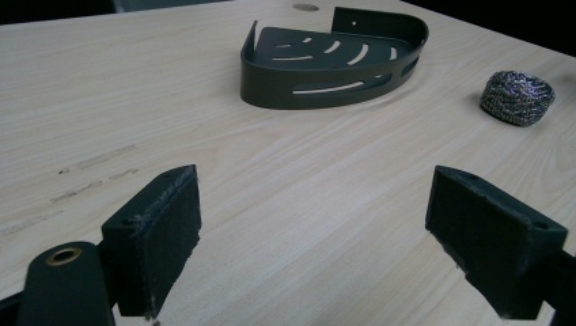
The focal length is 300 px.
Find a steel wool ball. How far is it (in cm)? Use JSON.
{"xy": [516, 95], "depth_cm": 28.6}
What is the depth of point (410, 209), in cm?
20.6
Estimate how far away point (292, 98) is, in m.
0.277
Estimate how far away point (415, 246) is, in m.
0.185
